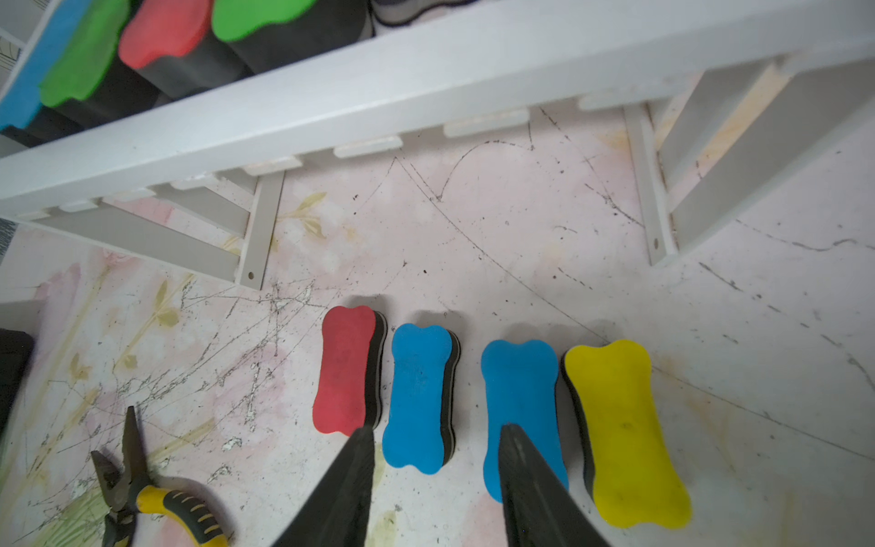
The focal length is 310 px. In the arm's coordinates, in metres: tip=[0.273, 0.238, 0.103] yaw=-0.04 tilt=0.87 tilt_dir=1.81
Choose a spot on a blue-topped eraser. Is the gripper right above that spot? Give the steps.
Blue-topped eraser: at (517, 367)
Going straight down, the gripper lands at: (482, 421)
Offset right in the image ~ 0.023 m
Offset up in the image ~ 0.025 m
Image right, in the arm's axes = (cos(yaw), sin(yaw)) = (cos(-0.04), sin(-0.04)) = (0.999, -0.040)
Image up, in the arm's axes = (-sin(yaw), cos(yaw)) = (0.040, 0.999)
Move = offset right * image right + offset up * image up = 0.023 * (0.999, -0.040) + 0.025 * (0.040, 0.999) = (0.024, 0.024) m
Target = tip + move = (0.273, 0.238) + (0.024, 0.024) = (0.297, 0.262) m
Length of the move = sqrt(0.024**2 + 0.024**2) = 0.034 m
Lined up (within 0.02 m)? 0.034 >= 0.02, so no
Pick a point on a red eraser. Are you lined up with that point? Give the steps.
Red eraser: at (347, 405)
Going straight down, the gripper lands at: (482, 421)
Offset right in the image ~ -0.076 m
Offset up in the image ~ 0.006 m
Image right, in the arm's axes = (cos(yaw), sin(yaw)) = (cos(-0.04), sin(-0.04)) = (0.999, -0.040)
Image up, in the arm's axes = (-sin(yaw), cos(yaw)) = (0.040, 0.999)
Move = offset right * image right + offset up * image up = -0.076 * (0.999, -0.040) + 0.006 * (0.040, 0.999) = (-0.076, 0.009) m
Target = tip + move = (0.273, 0.238) + (-0.076, 0.009) = (0.197, 0.247) m
Length of the move = sqrt((-0.076)**2 + 0.009**2) = 0.077 m
Lined up (within 0.02 m)? 0.077 >= 0.02, so no
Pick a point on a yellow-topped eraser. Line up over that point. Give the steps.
Yellow-topped eraser: at (636, 488)
Going straight down, the gripper lands at: (482, 421)
Offset right in the image ~ 0.068 m
Offset up in the image ~ -0.021 m
Image right, in the arm's axes = (cos(yaw), sin(yaw)) = (cos(-0.04), sin(-0.04)) = (0.999, -0.040)
Image up, in the arm's axes = (-sin(yaw), cos(yaw)) = (0.040, 0.999)
Move = offset right * image right + offset up * image up = 0.068 * (0.999, -0.040) + (-0.021) * (0.040, 0.999) = (0.067, -0.024) m
Target = tip + move = (0.273, 0.238) + (0.067, -0.024) = (0.340, 0.214) m
Length of the move = sqrt(0.067**2 + (-0.024)**2) = 0.071 m
Lined up to begin with (within 0.02 m)? 0.071 >= 0.02, so no
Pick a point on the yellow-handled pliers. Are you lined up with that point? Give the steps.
Yellow-handled pliers: at (132, 496)
Going straight down, the gripper lands at: (482, 421)
Offset right in the image ~ -0.249 m
Offset up in the image ~ -0.053 m
Image right, in the arm's axes = (cos(yaw), sin(yaw)) = (cos(-0.04), sin(-0.04)) = (0.999, -0.040)
Image up, in the arm's axes = (-sin(yaw), cos(yaw)) = (0.040, 0.999)
Move = offset right * image right + offset up * image up = -0.249 * (0.999, -0.040) + (-0.053) * (0.040, 0.999) = (-0.251, -0.043) m
Target = tip + move = (0.273, 0.238) + (-0.251, -0.043) = (0.022, 0.195) m
Length of the move = sqrt((-0.251)**2 + (-0.043)**2) = 0.255 m
Lined up (within 0.02 m)? 0.255 >= 0.02, so no
